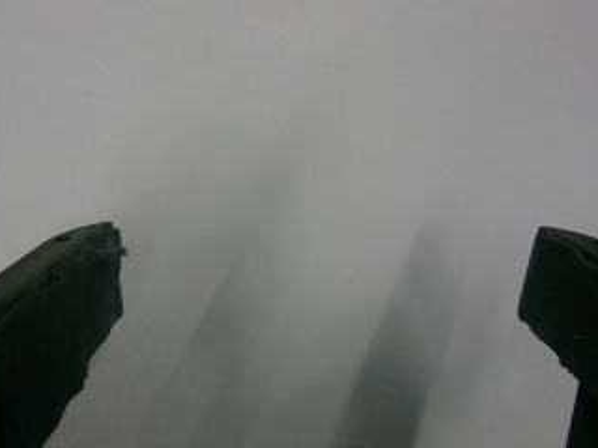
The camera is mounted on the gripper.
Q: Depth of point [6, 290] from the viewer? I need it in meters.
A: 0.061
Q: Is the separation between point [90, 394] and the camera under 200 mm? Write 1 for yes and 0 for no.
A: 1
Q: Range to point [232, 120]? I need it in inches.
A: 5.9
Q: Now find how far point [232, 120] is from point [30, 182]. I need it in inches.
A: 2.9
